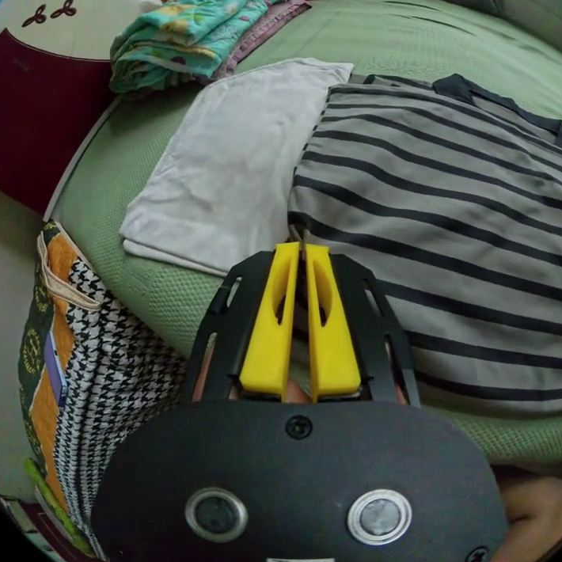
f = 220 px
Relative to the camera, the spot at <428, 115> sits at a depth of 18.7 cm.
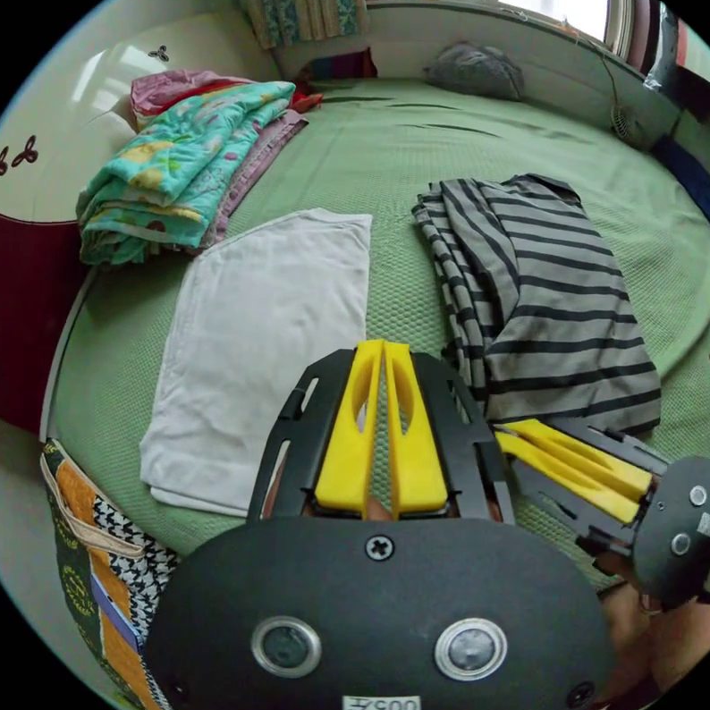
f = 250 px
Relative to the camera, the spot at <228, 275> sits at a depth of 35.0 cm.
